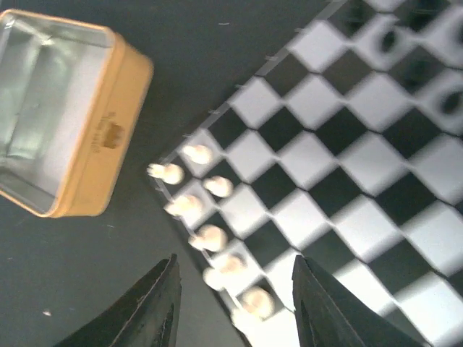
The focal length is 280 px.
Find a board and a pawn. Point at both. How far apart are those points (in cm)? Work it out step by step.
Board: at (336, 146), depth ~ 20.6 cm
Pawn: at (219, 186), depth ~ 23.0 cm
Gap in the image plane ~ 9.1 cm
Depth gap = 23.0 - 20.6 = 2.4 cm
Total distance = sqrt(gap in the image plane**2 + depth gap**2) = sqrt(9.1**2 + 2.4**2) = 9.4 cm
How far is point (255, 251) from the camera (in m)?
0.220
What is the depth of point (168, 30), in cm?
29.4
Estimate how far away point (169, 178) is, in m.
0.243
